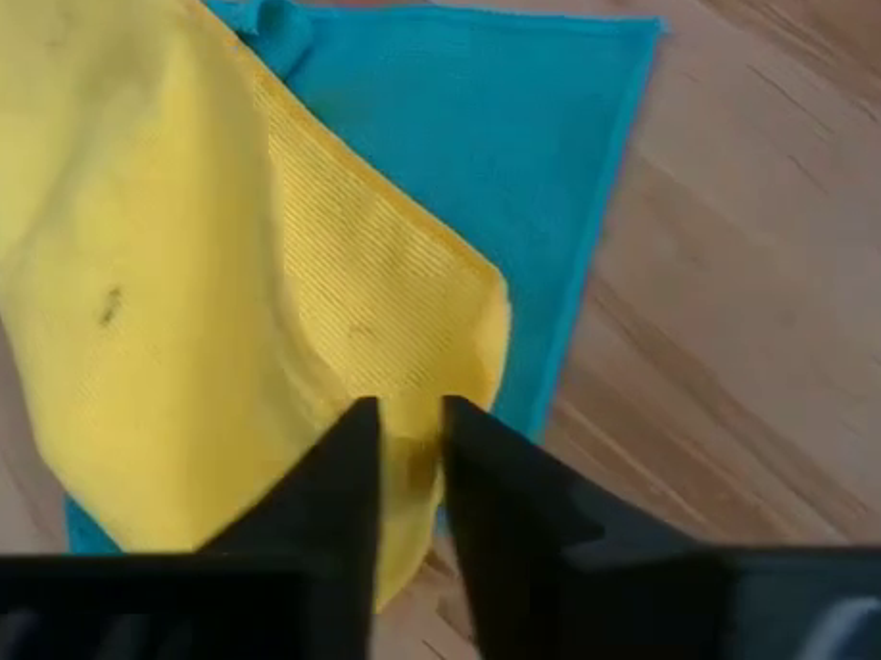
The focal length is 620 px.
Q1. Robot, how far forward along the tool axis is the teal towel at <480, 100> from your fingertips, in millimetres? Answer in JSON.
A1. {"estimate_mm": 122}

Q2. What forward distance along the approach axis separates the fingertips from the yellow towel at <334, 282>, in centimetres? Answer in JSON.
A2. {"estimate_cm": 9.0}

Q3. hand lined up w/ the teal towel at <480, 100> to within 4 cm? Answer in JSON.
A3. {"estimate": false}

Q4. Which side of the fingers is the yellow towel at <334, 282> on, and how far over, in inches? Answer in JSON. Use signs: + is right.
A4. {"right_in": -0.7}

